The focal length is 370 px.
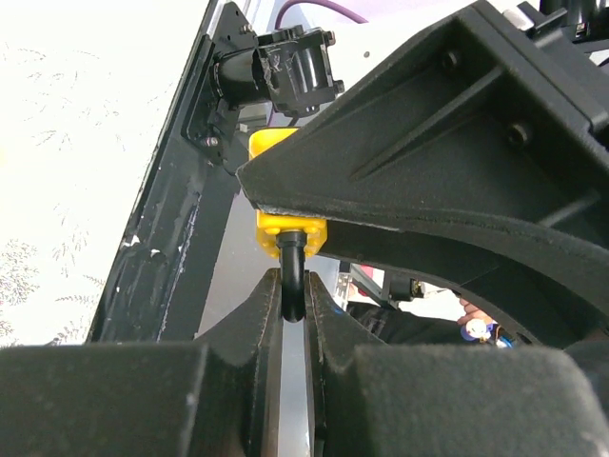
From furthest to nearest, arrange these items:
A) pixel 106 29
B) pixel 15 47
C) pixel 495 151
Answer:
pixel 106 29
pixel 15 47
pixel 495 151

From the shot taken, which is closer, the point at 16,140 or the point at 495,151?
the point at 495,151

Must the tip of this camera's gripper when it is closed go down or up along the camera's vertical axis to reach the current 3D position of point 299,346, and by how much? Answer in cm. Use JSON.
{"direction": "down", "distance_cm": 18.1}

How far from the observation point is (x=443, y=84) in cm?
11.2

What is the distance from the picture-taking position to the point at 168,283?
0.390 metres

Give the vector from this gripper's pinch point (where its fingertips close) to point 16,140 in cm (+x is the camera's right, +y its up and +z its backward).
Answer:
(-19.8, 8.3, -11.3)

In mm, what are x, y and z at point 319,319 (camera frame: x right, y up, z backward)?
(6, -22, -93)

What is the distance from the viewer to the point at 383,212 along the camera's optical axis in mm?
104

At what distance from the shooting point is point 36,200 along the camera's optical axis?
0.275 m

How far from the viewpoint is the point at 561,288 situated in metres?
0.131

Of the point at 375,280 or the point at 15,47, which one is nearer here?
the point at 15,47

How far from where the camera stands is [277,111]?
404 millimetres

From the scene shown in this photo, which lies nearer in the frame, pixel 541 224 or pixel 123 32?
pixel 541 224

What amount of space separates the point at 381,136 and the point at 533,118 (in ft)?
0.128

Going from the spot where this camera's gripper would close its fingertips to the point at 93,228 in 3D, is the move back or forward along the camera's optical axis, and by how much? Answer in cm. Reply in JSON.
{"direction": "forward", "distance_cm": 16.5}

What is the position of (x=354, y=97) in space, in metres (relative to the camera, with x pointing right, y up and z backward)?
(0.017, 0.040, -0.112)

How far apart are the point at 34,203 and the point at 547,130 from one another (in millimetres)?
315

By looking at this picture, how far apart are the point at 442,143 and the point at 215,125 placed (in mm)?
373

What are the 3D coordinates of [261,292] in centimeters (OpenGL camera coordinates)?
(-1.1, -1.8, -11.3)

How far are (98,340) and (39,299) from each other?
6.6cm

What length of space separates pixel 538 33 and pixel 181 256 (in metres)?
0.365

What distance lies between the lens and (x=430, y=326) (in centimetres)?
99.6

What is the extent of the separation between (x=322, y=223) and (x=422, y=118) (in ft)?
0.142

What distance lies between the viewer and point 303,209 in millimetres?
112

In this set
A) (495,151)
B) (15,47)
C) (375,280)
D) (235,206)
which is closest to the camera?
(495,151)

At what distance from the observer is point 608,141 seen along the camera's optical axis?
0.300 feet

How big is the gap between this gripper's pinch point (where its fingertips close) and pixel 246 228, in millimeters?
365
